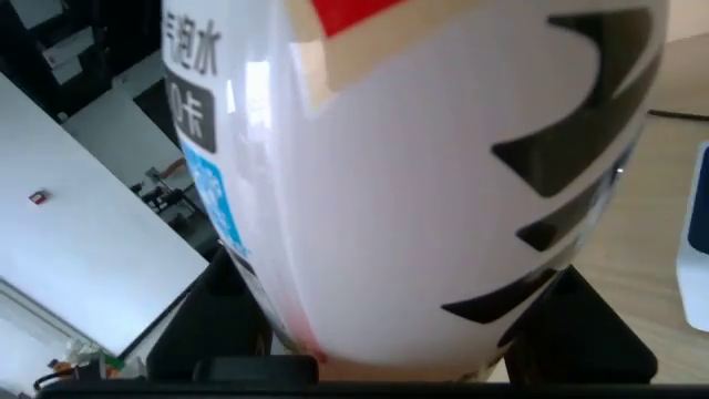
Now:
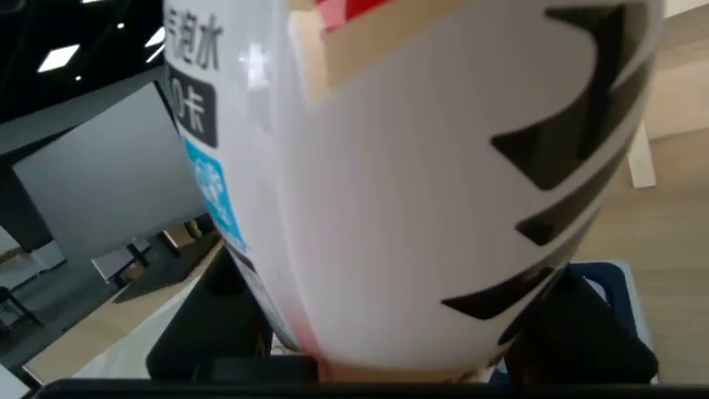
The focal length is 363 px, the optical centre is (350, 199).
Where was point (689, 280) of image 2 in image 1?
out of view
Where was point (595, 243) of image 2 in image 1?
out of view
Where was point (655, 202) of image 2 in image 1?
out of view
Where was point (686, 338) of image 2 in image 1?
out of view
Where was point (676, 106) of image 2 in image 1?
out of view
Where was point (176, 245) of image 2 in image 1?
hidden
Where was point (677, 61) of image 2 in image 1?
out of view
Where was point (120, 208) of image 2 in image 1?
hidden
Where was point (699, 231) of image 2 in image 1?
out of view
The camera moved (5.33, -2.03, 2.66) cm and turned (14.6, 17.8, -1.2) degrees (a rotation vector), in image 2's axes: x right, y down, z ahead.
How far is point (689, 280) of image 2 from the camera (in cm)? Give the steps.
In image 1: out of view, so can't triangulate
Estimated depth: about 26.1 cm
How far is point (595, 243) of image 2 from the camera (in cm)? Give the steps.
In image 1: out of view, so can't triangulate
Estimated depth: about 33.5 cm
